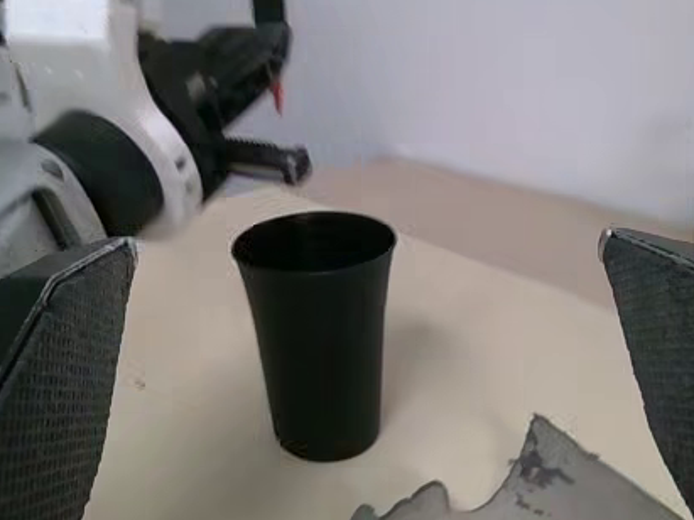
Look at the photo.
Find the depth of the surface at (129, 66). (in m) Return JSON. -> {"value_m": 0.191}
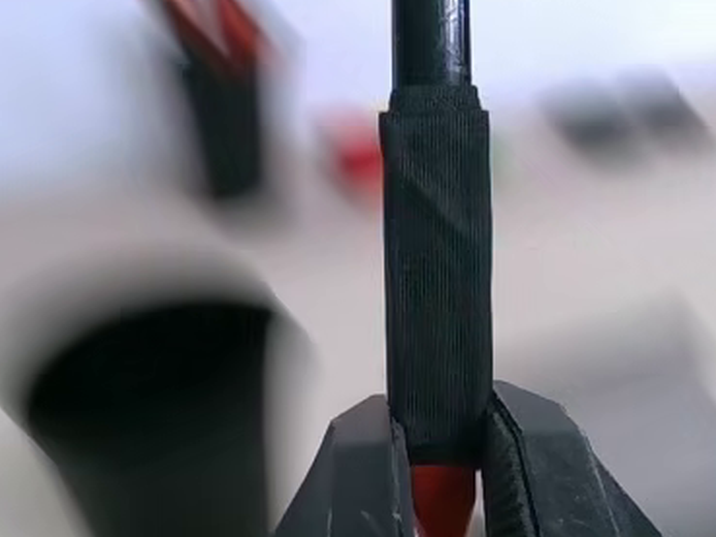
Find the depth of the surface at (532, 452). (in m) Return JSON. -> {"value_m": 0.080}
